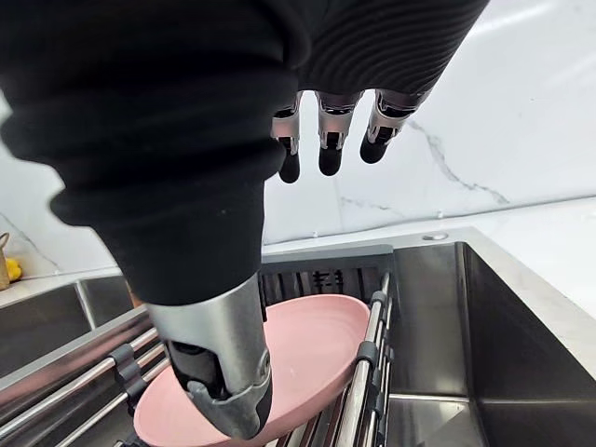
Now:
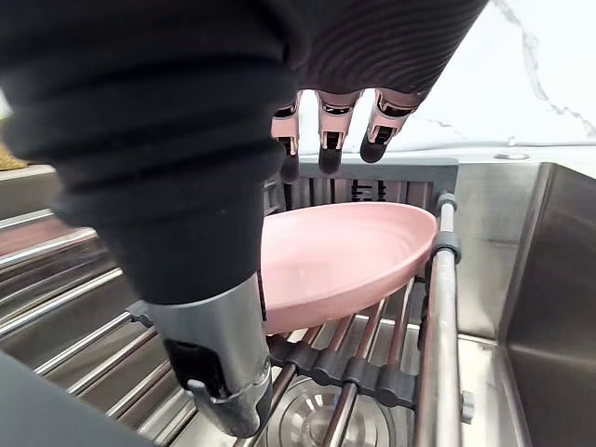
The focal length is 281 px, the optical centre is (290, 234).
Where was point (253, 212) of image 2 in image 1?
on the gripper
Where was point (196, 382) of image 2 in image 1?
on the gripper
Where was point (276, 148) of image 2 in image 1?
on the gripper
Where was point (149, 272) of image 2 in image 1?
on the gripper
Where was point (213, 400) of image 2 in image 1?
on the gripper
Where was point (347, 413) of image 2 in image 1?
out of view
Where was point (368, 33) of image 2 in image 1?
on the gripper
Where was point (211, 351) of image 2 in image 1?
on the gripper
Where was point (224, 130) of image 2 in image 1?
on the gripper
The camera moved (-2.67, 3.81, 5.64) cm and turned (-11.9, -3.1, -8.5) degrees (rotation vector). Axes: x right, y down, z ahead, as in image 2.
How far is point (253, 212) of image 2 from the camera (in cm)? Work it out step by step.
Same point in image 1: it moves with the camera, so can't triangulate
Depth ≈ 6.1 cm
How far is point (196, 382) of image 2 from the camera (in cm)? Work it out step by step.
Same point in image 1: it moves with the camera, so can't triangulate
Depth ≈ 6.9 cm
